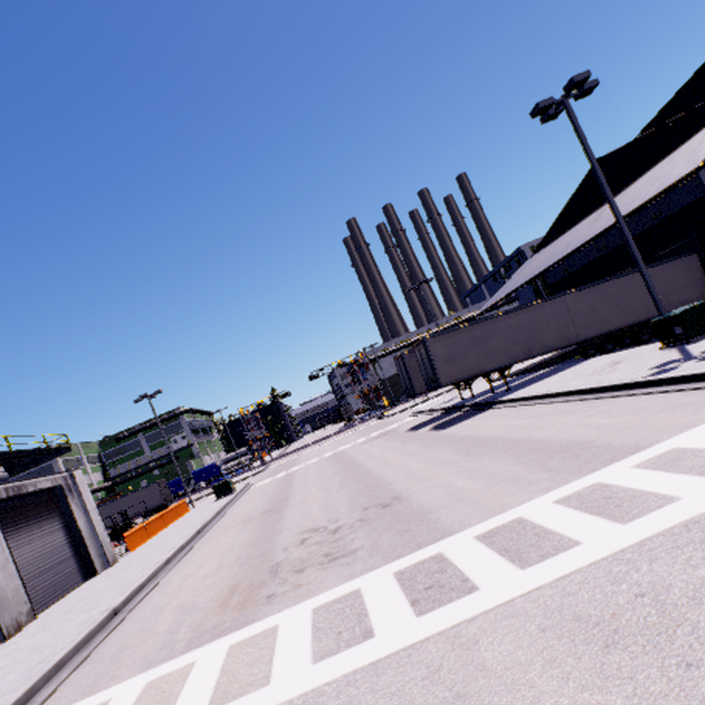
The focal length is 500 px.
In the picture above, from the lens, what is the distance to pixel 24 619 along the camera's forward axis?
1501cm

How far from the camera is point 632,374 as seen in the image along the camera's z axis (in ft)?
50.9

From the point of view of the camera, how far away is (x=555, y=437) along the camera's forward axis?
12501 mm

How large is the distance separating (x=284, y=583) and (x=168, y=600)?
452 centimetres

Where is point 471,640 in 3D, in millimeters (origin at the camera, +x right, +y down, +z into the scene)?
(1217, 2973, 4886)

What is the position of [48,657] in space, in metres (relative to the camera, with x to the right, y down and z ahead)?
(-6.63, 6.69, 9.78)

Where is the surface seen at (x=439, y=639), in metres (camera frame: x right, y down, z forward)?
(0.94, 3.13, 5.15)

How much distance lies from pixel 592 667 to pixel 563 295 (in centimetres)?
2552

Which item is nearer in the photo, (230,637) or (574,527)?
(574,527)

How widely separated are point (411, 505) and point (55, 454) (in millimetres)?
31308

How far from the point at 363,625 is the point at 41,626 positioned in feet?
43.4

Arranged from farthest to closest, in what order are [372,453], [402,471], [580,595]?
[372,453], [402,471], [580,595]

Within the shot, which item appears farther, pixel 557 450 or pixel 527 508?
pixel 557 450

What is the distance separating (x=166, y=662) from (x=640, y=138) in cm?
3287

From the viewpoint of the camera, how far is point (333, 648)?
584 cm

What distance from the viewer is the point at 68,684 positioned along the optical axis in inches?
330

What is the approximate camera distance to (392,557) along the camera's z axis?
839 cm

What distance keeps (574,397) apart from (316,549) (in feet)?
34.6

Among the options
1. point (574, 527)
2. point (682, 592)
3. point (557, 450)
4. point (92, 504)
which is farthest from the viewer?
point (92, 504)

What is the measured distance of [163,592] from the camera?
509 inches

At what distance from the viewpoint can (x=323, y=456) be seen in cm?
3915

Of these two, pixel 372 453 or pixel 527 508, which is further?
pixel 372 453

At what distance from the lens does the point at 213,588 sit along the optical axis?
1124 centimetres
